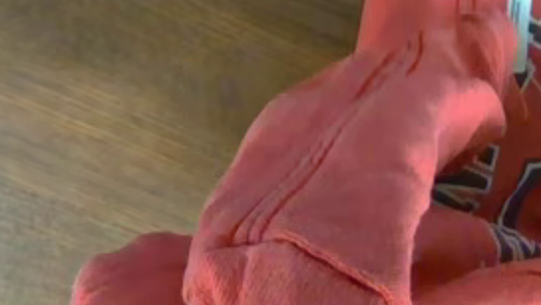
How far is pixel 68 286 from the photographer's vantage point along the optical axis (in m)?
0.265

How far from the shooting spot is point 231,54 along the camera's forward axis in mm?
256

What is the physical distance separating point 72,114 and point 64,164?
20 mm

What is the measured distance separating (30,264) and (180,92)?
9.1 cm

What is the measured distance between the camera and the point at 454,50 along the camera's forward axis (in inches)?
8.94

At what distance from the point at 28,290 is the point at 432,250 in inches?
6.37

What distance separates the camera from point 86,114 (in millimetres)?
256

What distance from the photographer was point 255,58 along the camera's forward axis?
257 mm

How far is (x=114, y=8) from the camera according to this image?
251 mm

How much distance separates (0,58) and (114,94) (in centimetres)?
4.3

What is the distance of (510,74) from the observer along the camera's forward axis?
0.813ft

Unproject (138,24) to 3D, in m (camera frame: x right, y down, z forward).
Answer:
(-0.050, -0.049, 0.252)

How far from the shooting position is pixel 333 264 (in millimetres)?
96

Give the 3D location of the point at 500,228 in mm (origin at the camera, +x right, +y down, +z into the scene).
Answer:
(84, 27, 229)

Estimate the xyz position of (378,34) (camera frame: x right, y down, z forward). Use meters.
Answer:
(0.040, -0.043, 0.238)

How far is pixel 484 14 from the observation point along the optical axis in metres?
0.236
